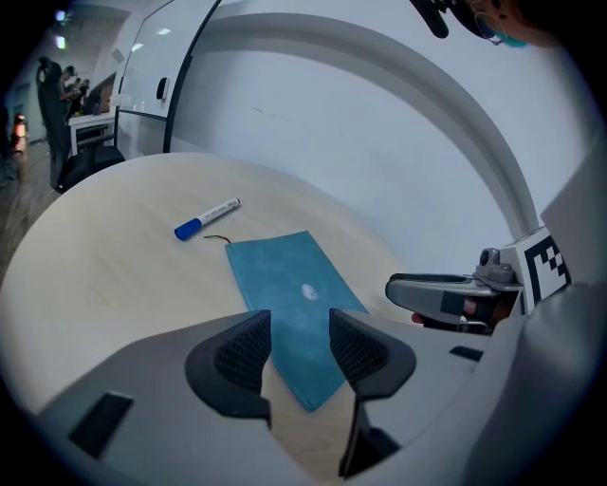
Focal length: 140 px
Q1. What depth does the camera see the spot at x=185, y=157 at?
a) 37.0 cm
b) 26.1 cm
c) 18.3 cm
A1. a)

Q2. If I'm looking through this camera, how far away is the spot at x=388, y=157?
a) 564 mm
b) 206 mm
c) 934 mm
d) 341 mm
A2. a)

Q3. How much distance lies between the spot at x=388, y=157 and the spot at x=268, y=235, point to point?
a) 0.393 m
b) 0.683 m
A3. b)

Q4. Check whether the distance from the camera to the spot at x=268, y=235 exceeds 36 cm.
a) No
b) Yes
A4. a)

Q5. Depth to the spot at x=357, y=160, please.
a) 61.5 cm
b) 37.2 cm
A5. a)

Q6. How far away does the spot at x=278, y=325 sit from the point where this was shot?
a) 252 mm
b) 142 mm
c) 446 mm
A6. b)

